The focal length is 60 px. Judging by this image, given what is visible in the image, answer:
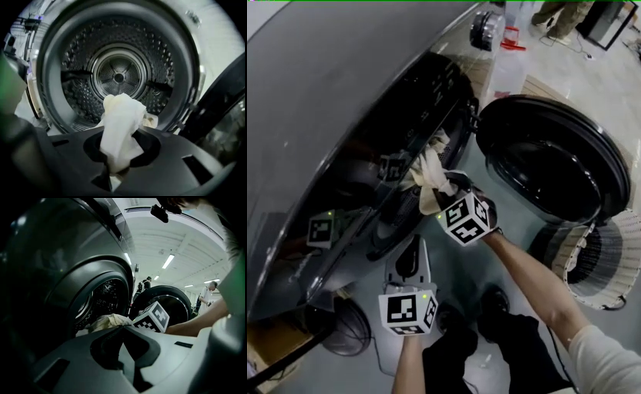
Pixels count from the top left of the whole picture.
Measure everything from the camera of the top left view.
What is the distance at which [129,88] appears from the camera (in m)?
0.55

